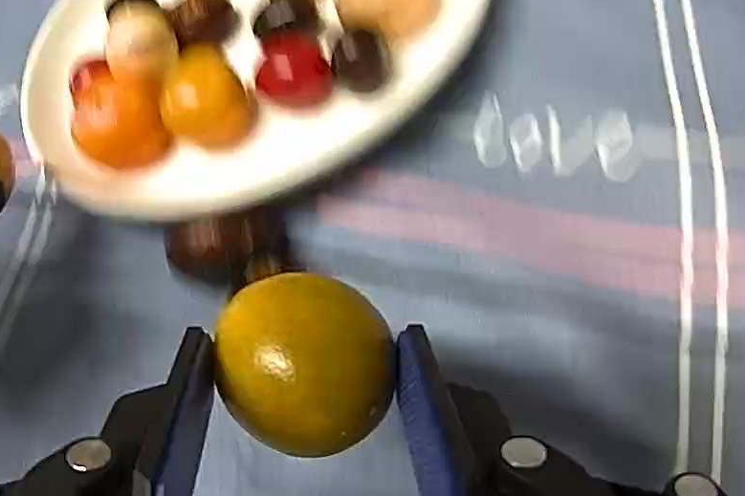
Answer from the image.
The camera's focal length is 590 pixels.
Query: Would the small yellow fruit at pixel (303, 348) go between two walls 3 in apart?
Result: Yes.
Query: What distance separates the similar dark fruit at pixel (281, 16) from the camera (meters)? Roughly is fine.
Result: The similar dark fruit at pixel (281, 16) sits about 0.26 m away.
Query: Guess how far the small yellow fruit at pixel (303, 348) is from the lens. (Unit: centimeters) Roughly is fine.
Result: Approximately 11 cm.
